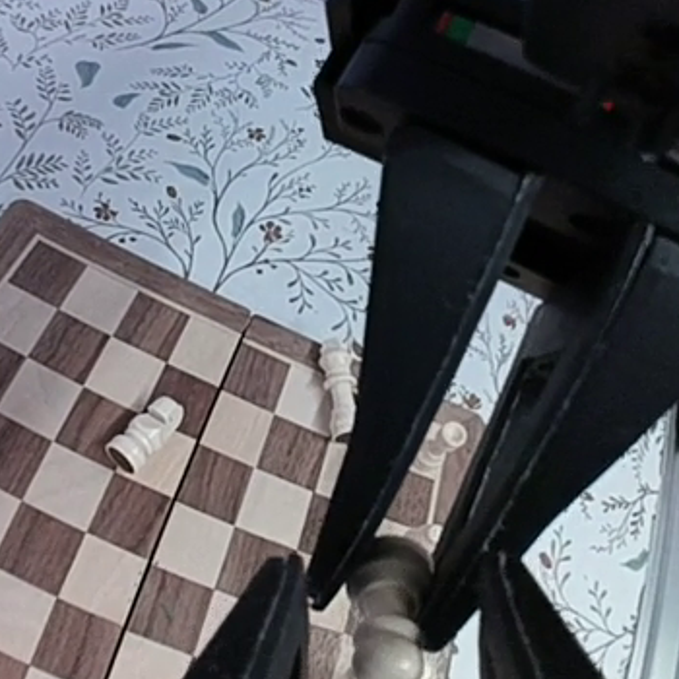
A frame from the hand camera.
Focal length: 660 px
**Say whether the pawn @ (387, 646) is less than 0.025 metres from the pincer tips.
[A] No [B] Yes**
B

